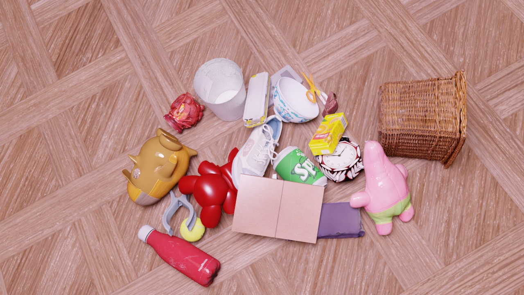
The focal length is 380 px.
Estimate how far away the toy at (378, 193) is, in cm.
92.7
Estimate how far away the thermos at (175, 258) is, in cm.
98.2
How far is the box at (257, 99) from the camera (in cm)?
104.6
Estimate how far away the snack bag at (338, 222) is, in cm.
96.3
